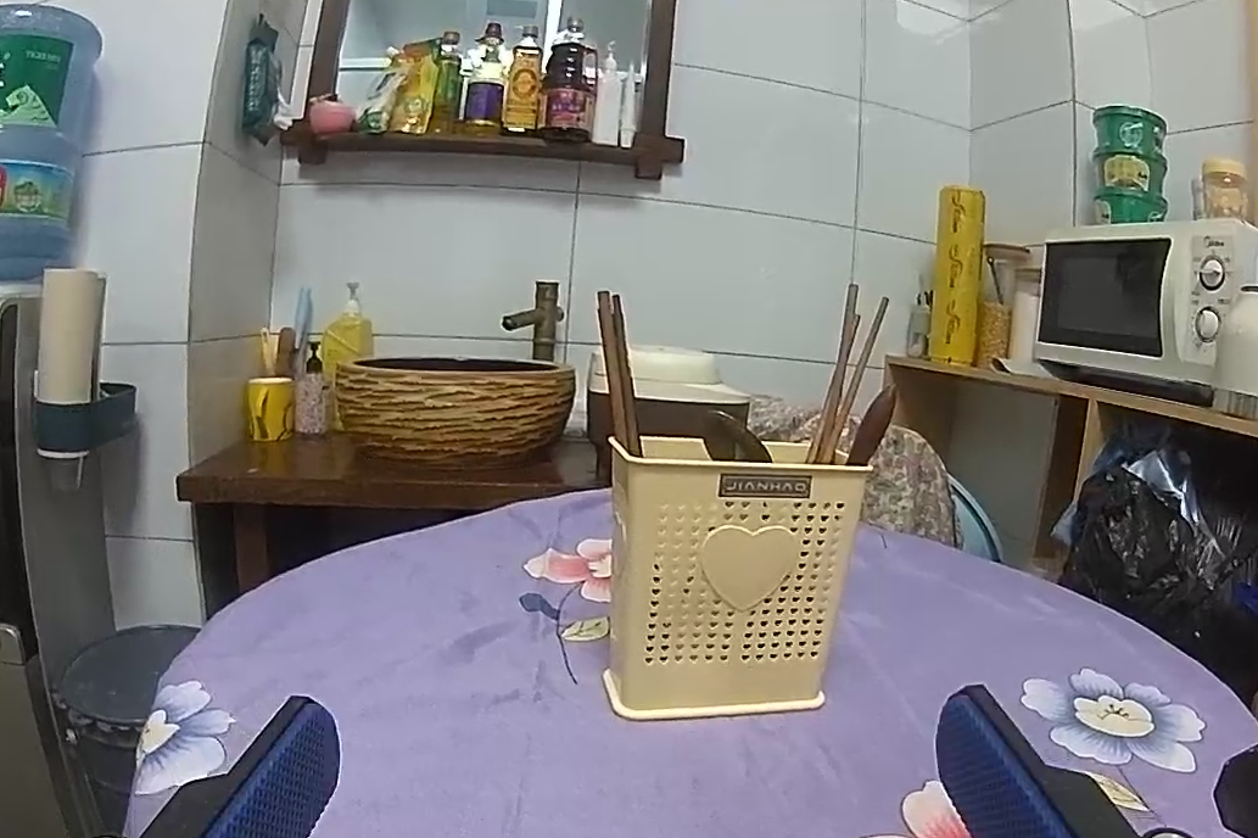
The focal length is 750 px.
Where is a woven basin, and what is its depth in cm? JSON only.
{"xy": [454, 391], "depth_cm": 99.8}
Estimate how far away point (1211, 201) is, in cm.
85.0
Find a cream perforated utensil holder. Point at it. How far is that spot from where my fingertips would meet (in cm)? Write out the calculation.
Where the fingertips would meet: pixel (637, 680), depth: about 13.1 cm
Cream perforated utensil holder: pixel (734, 576), depth: about 41.0 cm
Ahead = object depth - fingertip depth = 41.0 - 13.1 = 27.9 cm
Right of the fingertips: about 5.3 cm
Down from the fingertips: about 1.6 cm
Straight-line distance = sqrt(ahead^2 + right^2 + down^2) = sqrt(27.9^2 + 5.3^2 + 1.6^2) = 28.4 cm
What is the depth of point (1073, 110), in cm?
114.9
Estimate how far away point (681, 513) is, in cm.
39.5
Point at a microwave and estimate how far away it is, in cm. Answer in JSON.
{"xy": [1146, 302], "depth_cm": 93.0}
